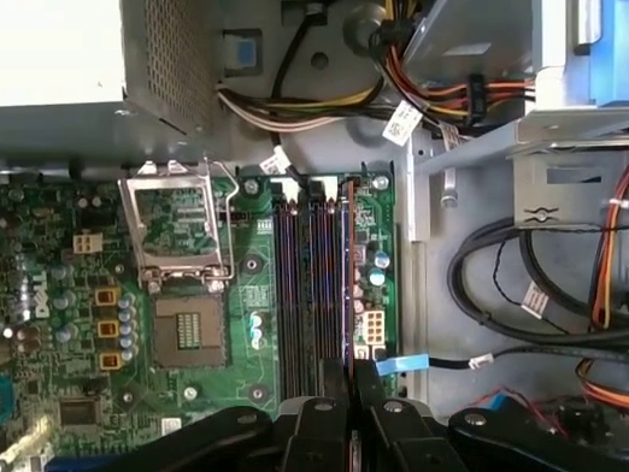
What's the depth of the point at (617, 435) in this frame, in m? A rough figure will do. 0.25 m
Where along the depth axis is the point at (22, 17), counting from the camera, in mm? 122 mm
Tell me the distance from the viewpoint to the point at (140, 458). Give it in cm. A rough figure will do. 9 cm
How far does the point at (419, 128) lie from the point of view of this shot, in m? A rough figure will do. 0.27 m
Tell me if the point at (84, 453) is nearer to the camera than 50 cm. yes
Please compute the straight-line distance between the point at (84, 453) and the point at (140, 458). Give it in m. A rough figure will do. 0.22 m
